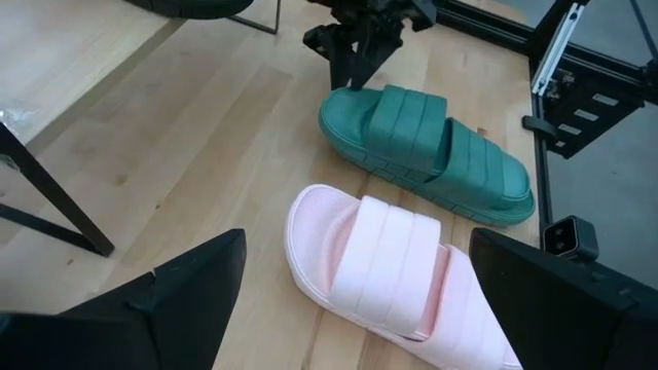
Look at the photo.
Should the TCP slide left or right to align with the pink slide at column 396, row 261?
(A) left (B) right
B
I'm the arm. In my wrist camera, how far is the pink slide at column 396, row 261 above or below where I'm pointing?
(A) down 8.6 centimeters (B) up 8.6 centimeters
A
How far is it, along the gripper's heading, from the fingertips to the pink slide at column 396, row 261?
(A) 12.6 centimeters (B) 20.6 centimeters
A
